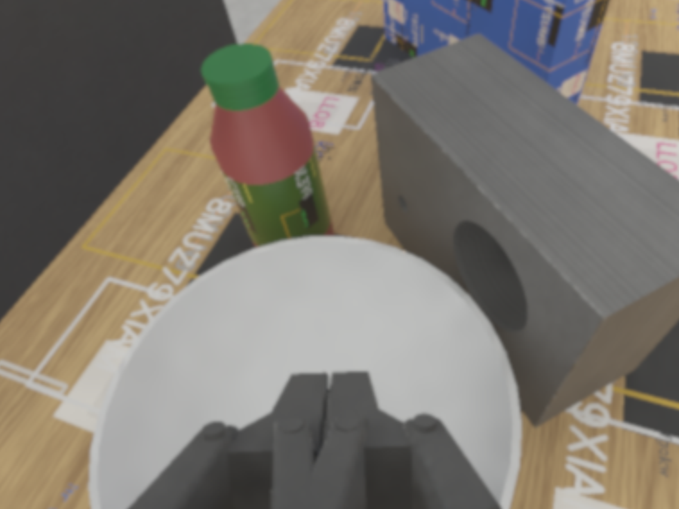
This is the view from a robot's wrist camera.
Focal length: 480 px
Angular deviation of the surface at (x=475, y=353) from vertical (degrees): 26 degrees
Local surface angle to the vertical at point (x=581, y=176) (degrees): 90 degrees
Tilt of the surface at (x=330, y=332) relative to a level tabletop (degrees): 34 degrees
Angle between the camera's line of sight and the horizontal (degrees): 52 degrees
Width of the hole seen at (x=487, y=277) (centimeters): 5.0 centimetres
